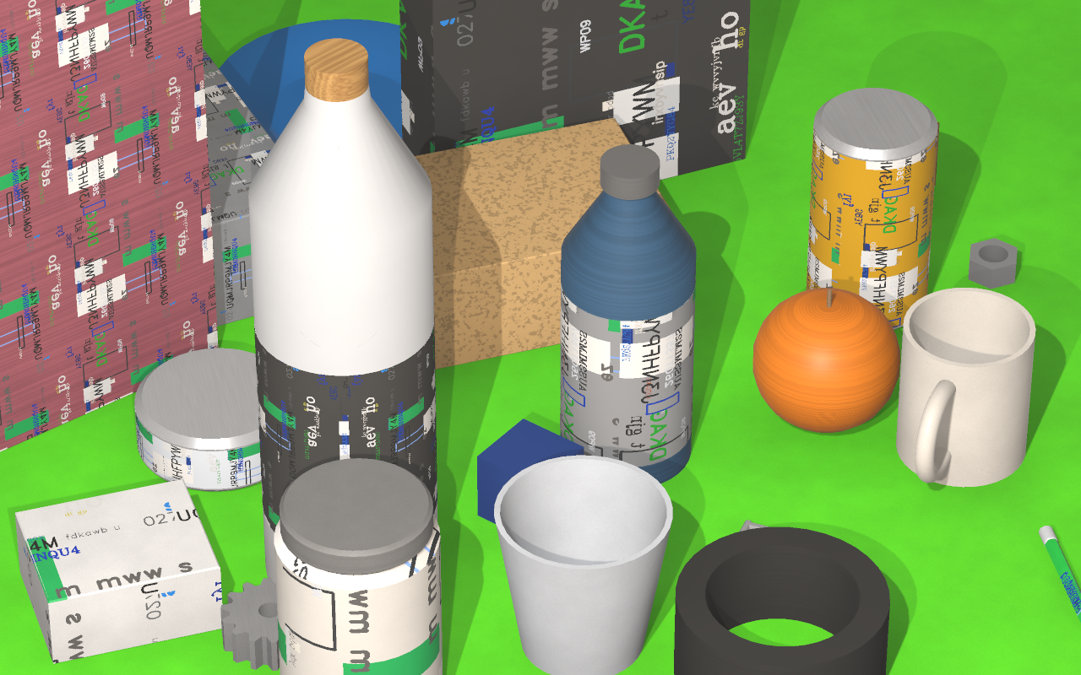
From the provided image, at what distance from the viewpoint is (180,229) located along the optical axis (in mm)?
2433

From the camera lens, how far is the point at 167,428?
7.853 ft

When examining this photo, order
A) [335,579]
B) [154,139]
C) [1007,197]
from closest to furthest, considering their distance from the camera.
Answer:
[335,579] < [154,139] < [1007,197]

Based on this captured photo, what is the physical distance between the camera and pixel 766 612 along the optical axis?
7.628 ft

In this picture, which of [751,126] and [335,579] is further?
[751,126]

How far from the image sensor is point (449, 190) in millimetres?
2514

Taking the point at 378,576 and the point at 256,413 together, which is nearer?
the point at 378,576

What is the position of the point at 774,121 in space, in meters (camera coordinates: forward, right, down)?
(2.676, 0.135, -0.125)

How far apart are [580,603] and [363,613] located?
0.396 feet

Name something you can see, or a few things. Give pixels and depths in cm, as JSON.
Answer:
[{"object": "nut", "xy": [992, 263], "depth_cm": 254.3}, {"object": "jar", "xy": [358, 573], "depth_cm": 217.4}]

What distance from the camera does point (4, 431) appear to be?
2427 millimetres

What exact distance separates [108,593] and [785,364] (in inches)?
14.92

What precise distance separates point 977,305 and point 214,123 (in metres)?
0.44

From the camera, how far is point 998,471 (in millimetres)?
2411

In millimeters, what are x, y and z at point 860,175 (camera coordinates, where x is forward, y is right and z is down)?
(2448, 169, -86)

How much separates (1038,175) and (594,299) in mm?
396

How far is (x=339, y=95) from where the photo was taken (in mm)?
2169

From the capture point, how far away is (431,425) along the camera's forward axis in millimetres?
2291
